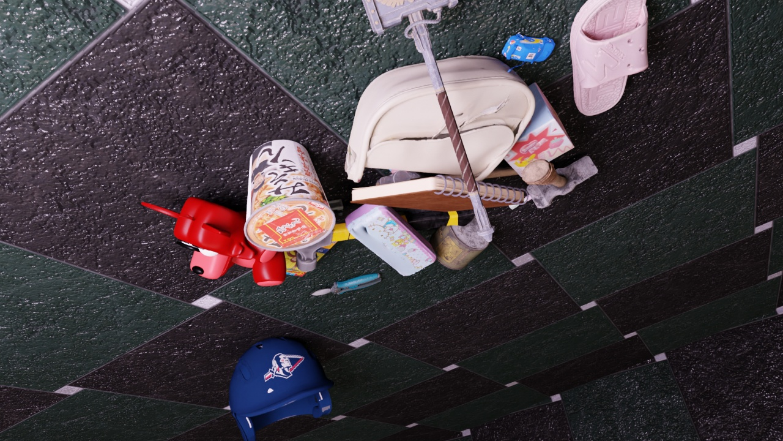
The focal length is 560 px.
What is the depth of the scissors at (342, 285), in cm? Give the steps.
Opposite edges: (311, 294), (380, 277)
Physical span parallel to the image plane ≈ 15.3 cm
Span in pixels = √((380 - 311)² + (294 - 277)²) = 71 px
Depth = focal length · physical span / span in pixels = 560 · 15.3 / 71 = 120.7 cm
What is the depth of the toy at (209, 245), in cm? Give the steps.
Opposite edges: (143, 205), (283, 252)
Physical span parallel to the image plane ≈ 22.3 cm
Span in pixels = √((283 - 143)² + (252 - 205)²) = 148 px
Depth = focal length · physical span / span in pixels = 560 · 22.3 / 148 = 84.4 cm
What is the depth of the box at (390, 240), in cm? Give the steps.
Opposite edges: (355, 209), (428, 266)
Physical span parallel to the image plane ≈ 15.4 cm
Span in pixels = √((428 - 355)² + (266 - 209)²) = 93 px
Depth = focal length · physical span / span in pixels = 560 · 15.4 / 93 = 92.7 cm
